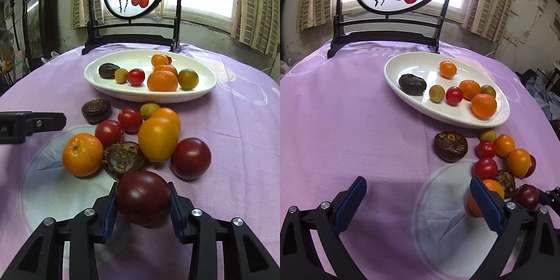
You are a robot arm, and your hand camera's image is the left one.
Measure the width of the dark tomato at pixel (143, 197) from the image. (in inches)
1.5 inches
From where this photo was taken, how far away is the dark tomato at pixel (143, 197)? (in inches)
3.5 inches
